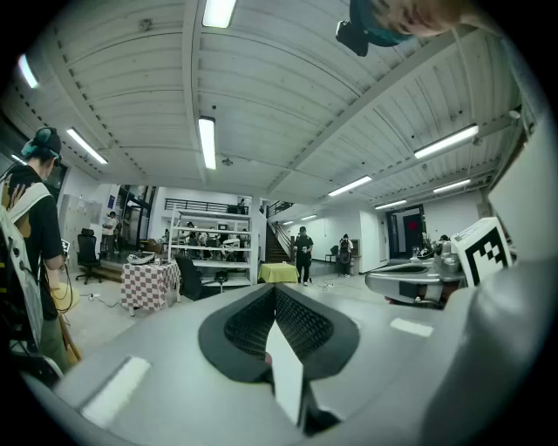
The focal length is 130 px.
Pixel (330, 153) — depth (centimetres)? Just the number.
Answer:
238.4
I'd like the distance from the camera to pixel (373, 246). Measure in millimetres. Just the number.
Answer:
4539
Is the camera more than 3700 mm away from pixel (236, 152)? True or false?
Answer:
False
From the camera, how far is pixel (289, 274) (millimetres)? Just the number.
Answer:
2767
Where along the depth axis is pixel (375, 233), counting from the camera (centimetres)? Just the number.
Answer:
470.1
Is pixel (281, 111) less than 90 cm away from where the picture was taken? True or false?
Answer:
False
